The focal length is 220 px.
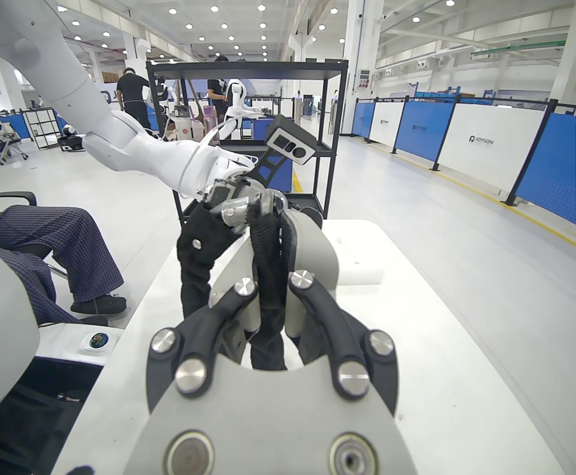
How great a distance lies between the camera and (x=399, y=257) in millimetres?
529

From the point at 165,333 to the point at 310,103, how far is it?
594.1 centimetres

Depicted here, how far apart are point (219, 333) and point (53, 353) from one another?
79.4cm

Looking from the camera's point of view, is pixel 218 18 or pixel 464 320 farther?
pixel 218 18

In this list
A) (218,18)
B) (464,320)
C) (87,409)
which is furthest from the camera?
(218,18)

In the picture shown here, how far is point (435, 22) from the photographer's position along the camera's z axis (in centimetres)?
412.3

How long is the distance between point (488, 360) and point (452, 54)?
6.34 meters

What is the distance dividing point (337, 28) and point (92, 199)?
641.1 cm

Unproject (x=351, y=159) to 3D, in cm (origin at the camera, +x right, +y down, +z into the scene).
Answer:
(132.5, -132.0, 384.3)

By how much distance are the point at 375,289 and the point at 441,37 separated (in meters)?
6.22

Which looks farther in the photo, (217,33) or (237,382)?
(217,33)

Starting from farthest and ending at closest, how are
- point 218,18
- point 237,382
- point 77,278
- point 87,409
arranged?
point 218,18 → point 77,278 → point 87,409 → point 237,382

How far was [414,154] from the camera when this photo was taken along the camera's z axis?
12.163 feet

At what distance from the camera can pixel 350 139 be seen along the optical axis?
551.3 cm

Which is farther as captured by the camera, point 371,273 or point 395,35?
point 395,35

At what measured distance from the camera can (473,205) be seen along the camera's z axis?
7.530 feet

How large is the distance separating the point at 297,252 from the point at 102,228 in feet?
6.94

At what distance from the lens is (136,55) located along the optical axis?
494.5 cm

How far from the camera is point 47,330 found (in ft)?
1.93

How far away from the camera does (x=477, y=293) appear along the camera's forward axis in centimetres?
121.6

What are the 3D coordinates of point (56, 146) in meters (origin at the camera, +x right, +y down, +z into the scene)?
(-4.336, -1.697, 3.957)

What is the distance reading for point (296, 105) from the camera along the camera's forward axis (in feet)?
16.22

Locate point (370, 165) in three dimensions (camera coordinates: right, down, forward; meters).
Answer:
(1.540, -1.127, 3.551)
